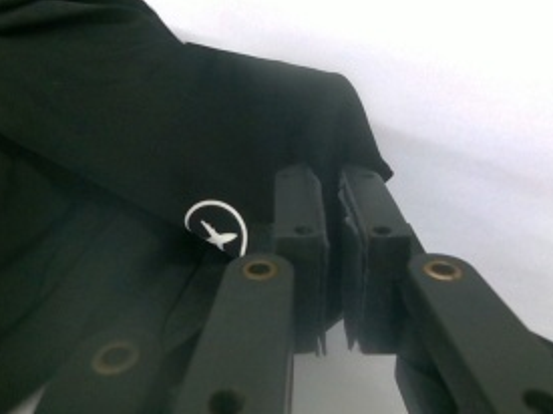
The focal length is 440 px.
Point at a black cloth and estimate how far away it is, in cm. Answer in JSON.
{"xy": [129, 125], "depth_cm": 17.2}
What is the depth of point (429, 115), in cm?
19.9
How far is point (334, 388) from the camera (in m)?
0.138
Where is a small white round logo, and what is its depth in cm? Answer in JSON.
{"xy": [212, 218], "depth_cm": 14.1}
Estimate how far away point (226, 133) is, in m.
0.161
